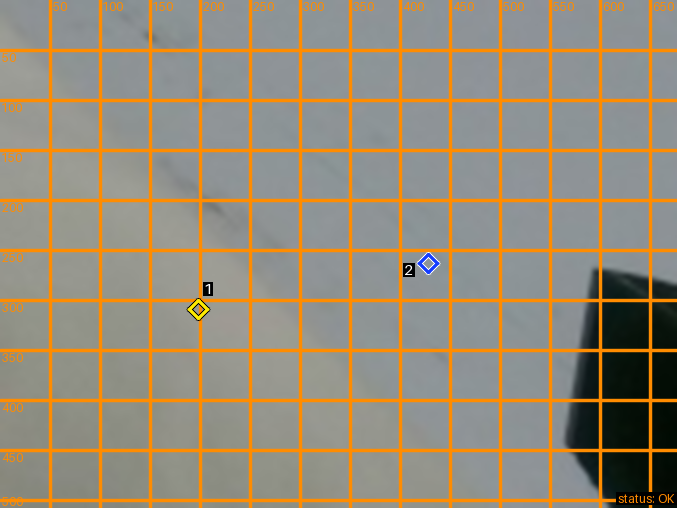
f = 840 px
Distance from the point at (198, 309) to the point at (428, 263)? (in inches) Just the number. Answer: 2.7
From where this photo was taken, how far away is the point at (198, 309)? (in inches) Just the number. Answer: 8.5
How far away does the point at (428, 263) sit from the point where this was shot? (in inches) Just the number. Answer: 9.6
